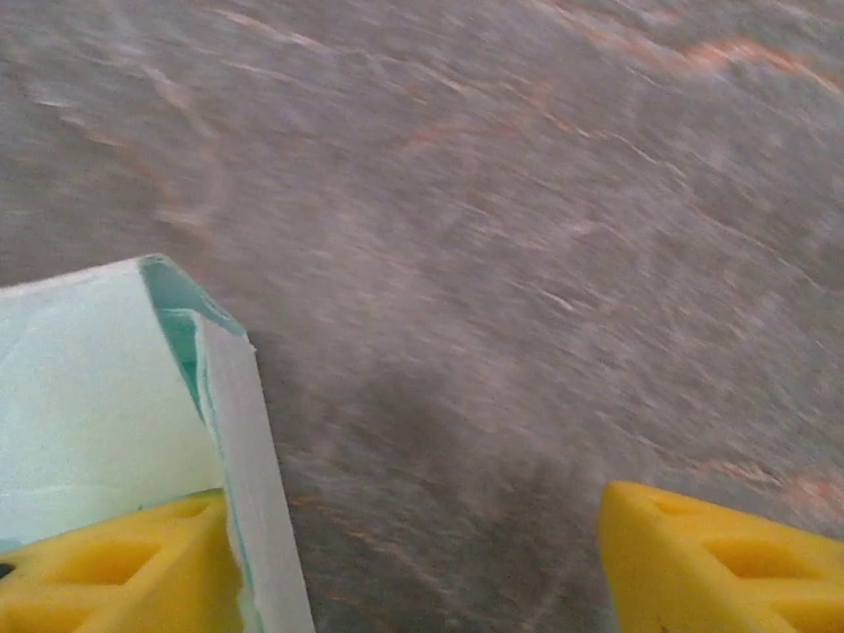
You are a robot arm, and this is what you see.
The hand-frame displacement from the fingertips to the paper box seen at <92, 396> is 49 millimetres left, 29 millimetres up and 7 millimetres back.
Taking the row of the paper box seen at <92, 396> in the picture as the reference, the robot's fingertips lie below it.
